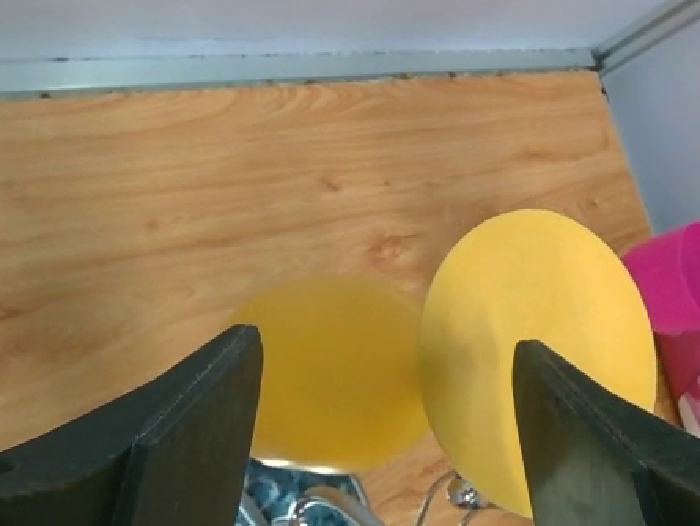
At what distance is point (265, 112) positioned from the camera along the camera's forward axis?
1.768 feet

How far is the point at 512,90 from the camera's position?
692mm

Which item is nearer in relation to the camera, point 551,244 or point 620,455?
point 620,455

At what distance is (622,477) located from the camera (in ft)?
0.25

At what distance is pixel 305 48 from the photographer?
578 mm

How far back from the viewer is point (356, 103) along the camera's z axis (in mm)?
586

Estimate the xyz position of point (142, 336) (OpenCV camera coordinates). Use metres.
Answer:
(-0.135, 0.048, 0.451)

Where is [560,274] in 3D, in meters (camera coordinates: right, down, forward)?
(0.050, 0.003, 0.158)

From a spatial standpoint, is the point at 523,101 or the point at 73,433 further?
the point at 523,101

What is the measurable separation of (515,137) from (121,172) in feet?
1.27

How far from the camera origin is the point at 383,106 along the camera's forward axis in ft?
1.97

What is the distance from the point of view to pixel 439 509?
20.68 inches

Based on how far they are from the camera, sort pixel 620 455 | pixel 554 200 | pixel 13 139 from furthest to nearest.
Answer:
pixel 554 200
pixel 13 139
pixel 620 455

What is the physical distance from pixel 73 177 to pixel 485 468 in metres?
0.39

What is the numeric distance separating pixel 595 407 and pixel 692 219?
0.78 meters

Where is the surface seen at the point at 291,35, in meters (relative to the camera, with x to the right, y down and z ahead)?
(-0.047, -0.185, 0.554)

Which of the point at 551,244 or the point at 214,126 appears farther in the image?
the point at 214,126

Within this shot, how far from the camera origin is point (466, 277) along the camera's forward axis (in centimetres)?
15.5

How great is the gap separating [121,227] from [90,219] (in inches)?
0.79

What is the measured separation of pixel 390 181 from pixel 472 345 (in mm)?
443

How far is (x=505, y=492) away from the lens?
143 mm

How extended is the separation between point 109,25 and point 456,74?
0.35 meters

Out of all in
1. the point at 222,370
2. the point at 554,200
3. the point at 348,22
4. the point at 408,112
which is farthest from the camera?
the point at 554,200
